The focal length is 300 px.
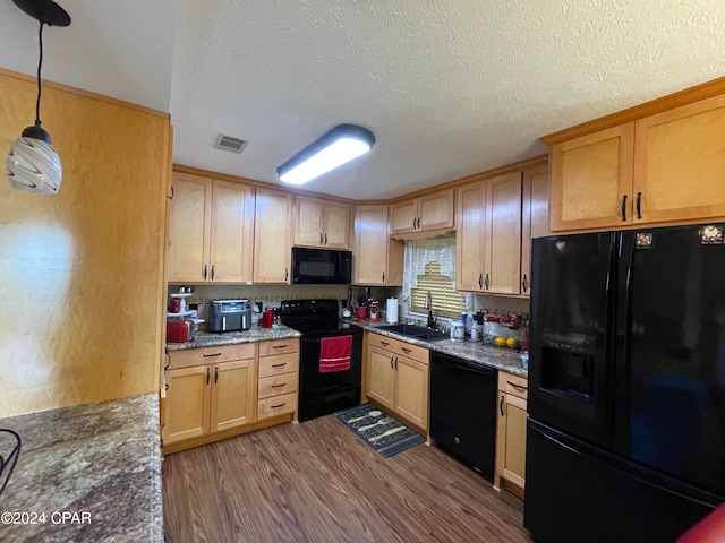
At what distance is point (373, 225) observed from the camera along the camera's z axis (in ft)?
11.8

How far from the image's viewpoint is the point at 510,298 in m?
2.68

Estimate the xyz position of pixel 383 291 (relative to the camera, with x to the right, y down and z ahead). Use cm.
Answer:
(28, 27, 411)

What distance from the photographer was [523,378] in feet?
6.23

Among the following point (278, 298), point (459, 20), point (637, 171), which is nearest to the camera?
point (459, 20)

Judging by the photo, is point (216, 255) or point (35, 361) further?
point (216, 255)

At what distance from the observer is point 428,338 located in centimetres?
303

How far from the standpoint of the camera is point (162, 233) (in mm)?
1401

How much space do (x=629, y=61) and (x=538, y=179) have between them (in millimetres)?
1077

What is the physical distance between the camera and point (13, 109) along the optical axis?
3.77ft

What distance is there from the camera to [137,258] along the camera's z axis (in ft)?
4.39

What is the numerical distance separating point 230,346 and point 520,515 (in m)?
2.39

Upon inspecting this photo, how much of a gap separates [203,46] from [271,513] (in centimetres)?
244

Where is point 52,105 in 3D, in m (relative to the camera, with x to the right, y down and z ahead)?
(-1.24, -0.66, 1.21)

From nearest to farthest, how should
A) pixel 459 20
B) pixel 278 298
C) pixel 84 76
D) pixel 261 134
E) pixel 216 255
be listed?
pixel 459 20 < pixel 84 76 < pixel 261 134 < pixel 216 255 < pixel 278 298

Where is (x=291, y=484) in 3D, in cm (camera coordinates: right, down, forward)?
(-49, 148, 210)

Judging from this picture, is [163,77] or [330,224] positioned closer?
[163,77]

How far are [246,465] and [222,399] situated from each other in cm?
56

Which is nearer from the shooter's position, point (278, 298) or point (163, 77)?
point (163, 77)

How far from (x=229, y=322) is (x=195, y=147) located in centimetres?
149

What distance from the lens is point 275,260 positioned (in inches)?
124

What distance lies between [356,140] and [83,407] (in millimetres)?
1766

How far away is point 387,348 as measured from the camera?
3.05m
